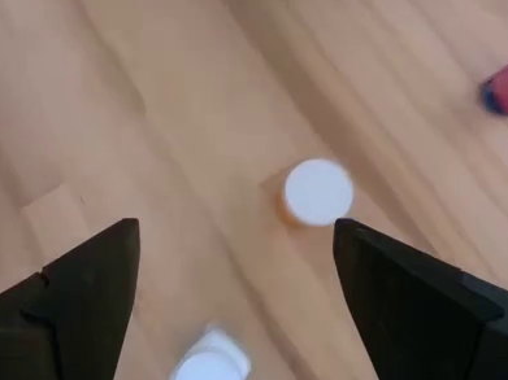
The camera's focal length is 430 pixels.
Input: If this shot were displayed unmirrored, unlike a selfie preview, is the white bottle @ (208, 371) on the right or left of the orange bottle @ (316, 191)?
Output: left
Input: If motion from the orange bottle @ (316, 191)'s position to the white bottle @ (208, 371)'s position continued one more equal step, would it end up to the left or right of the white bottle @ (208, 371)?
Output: left
